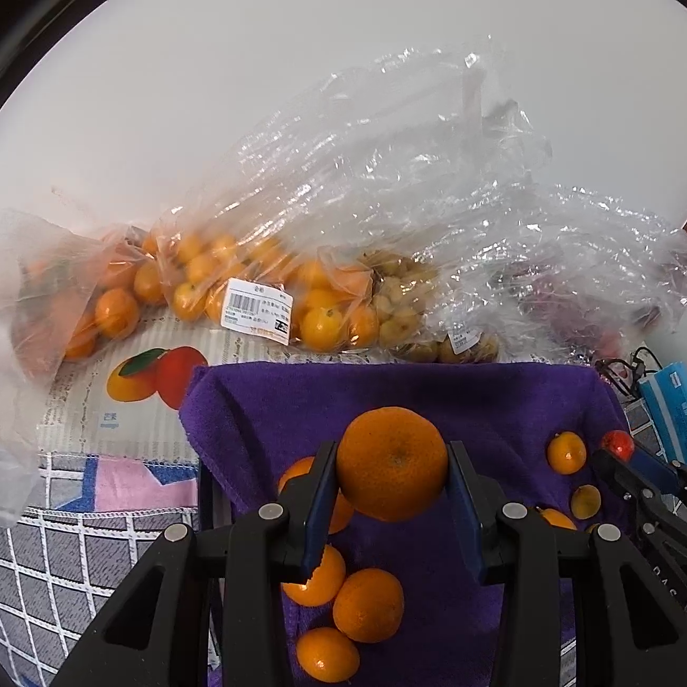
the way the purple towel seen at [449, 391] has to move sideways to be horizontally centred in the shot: left.
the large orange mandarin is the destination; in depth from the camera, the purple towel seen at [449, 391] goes closer
